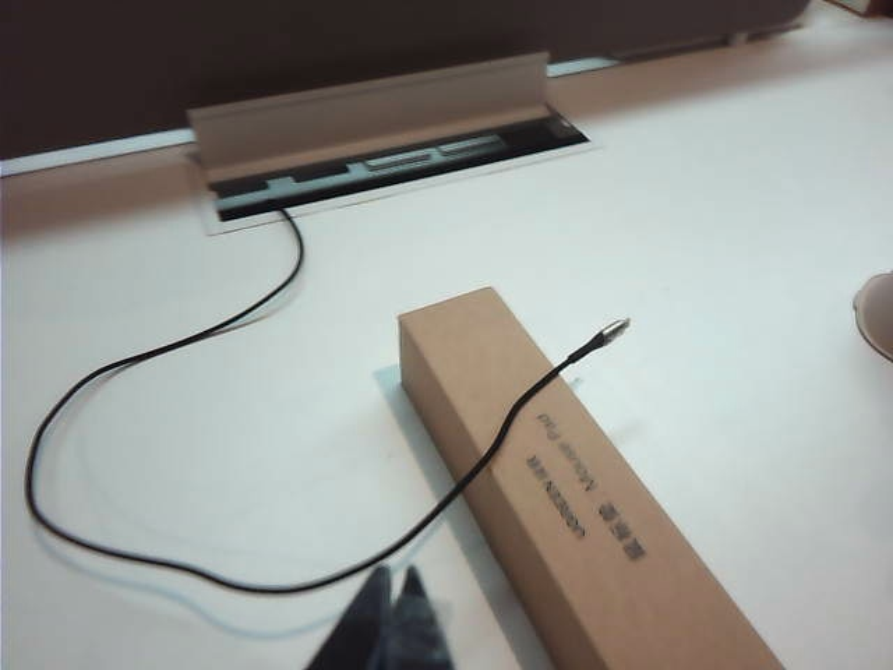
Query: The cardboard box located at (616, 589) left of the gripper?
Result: no
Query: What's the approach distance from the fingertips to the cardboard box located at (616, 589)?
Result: 0.122 meters
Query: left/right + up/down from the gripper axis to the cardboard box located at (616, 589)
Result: 0.075 meters right / 0.147 meters down
